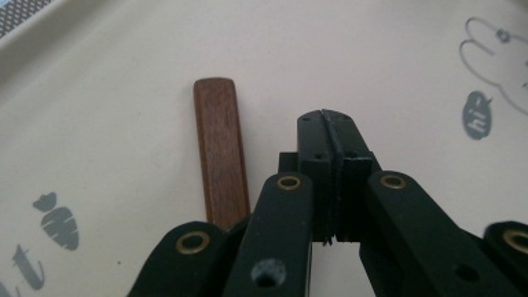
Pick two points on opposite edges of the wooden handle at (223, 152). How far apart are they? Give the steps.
True span ≈ 1.5 cm
Edge pixels: (200, 155), (243, 150)
Span in pixels = √((243 − 200)² + (155 − 150)²) = 43 px
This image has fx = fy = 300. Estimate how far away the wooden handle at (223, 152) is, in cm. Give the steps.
Depth = focal length × true span ÷ span in pixels = 300 × 1.5 ÷ 43 = 10.5 cm
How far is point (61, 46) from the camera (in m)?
0.113
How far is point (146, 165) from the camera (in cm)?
10.8
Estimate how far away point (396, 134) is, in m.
0.143
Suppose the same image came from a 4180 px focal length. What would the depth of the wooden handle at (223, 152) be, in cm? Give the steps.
Depth = focal length × true span ÷ span in pixels = 4180 × 1.5 ÷ 43 = 145.8 cm
